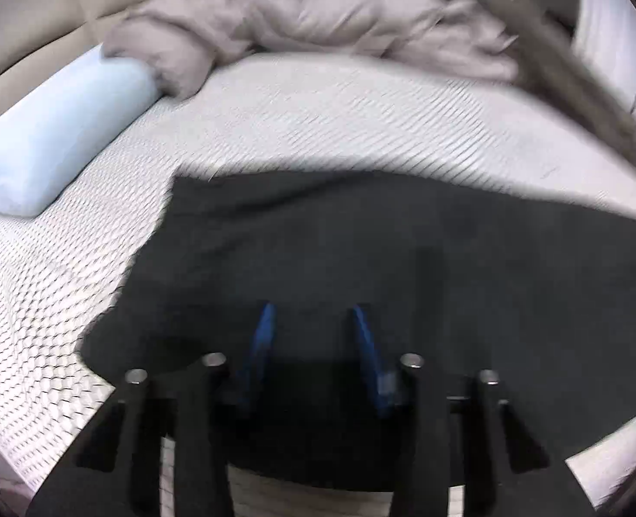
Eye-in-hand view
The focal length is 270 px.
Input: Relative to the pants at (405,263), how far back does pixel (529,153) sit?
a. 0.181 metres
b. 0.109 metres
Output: b.
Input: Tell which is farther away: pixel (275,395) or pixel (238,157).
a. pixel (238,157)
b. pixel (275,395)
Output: a.
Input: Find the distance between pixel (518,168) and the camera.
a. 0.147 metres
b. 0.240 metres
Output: b.
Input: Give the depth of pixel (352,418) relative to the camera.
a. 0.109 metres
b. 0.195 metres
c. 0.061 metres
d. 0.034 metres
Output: a.
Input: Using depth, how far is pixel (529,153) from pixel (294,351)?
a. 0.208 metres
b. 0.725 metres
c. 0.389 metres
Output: c.
